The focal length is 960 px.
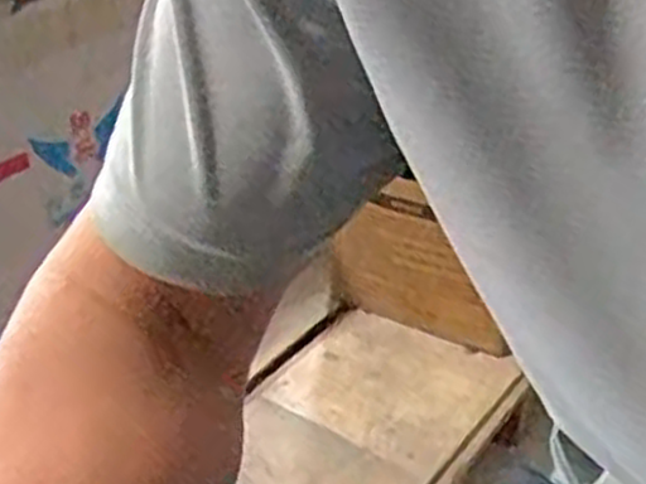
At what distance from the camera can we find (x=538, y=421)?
4.225ft

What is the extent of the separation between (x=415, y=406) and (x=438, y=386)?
0.168 feet

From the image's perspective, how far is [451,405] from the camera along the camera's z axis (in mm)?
1277

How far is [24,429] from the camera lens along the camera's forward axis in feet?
0.94

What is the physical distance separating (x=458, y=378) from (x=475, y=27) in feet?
3.61

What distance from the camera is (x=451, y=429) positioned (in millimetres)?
1239

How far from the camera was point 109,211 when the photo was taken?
1.063 feet

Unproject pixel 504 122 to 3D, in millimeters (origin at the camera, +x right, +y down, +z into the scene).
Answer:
(48, -32, 260)

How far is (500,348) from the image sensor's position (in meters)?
1.37

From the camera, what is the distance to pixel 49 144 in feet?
3.77

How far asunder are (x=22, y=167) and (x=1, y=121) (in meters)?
0.07

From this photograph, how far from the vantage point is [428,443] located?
3.977 feet

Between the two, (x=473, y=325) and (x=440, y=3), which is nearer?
(x=440, y=3)

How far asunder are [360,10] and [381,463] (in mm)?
982

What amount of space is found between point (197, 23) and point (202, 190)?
0.05 metres

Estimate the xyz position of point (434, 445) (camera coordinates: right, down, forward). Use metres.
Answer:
(0.138, 0.254, 1.210)

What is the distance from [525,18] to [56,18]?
3.125 feet

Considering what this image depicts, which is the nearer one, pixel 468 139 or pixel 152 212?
pixel 468 139

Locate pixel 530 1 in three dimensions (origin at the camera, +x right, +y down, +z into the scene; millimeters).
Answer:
(53, -61, 251)

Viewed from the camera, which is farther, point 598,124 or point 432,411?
point 432,411

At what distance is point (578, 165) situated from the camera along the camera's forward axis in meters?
0.27

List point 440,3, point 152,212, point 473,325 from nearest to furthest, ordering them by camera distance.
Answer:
point 440,3
point 152,212
point 473,325

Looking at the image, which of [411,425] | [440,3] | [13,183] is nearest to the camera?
[440,3]
